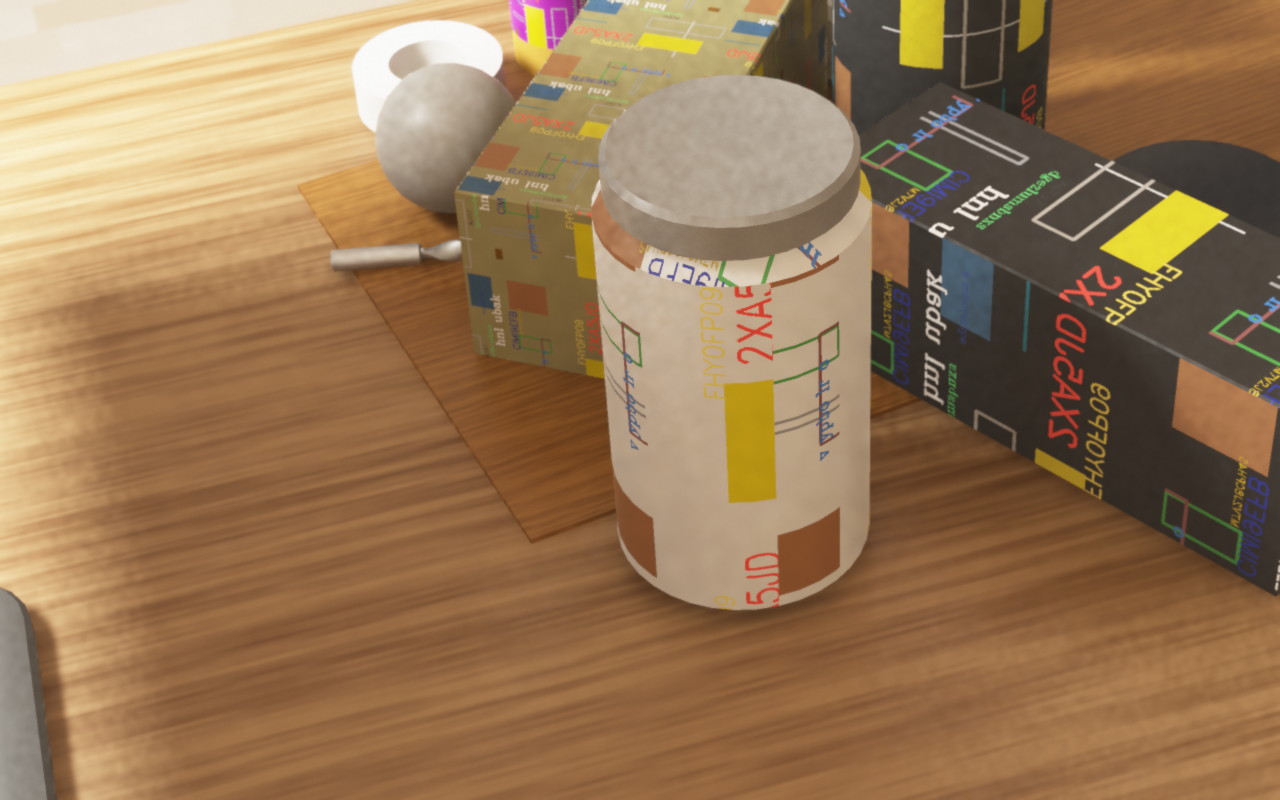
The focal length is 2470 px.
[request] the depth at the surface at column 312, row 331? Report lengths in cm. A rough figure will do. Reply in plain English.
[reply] It's 90 centimetres away.
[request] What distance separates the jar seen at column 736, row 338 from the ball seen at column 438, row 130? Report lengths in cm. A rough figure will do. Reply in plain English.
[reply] Just about 25 centimetres.
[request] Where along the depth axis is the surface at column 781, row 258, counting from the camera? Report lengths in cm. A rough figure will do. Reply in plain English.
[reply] It's 69 centimetres away.
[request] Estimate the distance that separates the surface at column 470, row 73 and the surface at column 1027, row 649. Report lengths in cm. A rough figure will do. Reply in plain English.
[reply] I get 31 centimetres.
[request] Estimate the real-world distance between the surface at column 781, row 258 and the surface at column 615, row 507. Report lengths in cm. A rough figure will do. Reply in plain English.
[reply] Looks like 16 centimetres.
